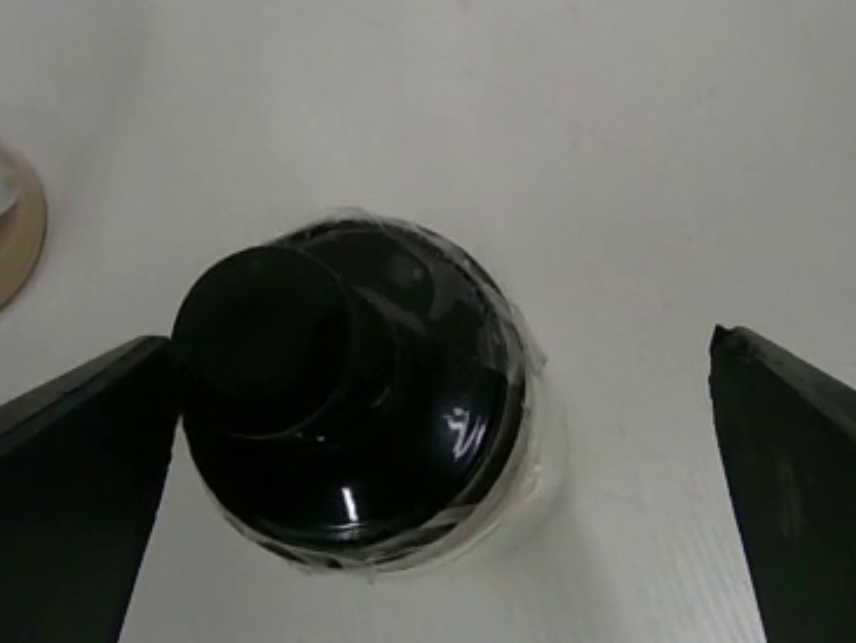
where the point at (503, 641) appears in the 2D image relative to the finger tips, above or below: below
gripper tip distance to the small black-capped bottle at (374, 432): 25 mm
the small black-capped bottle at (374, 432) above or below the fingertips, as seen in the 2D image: below
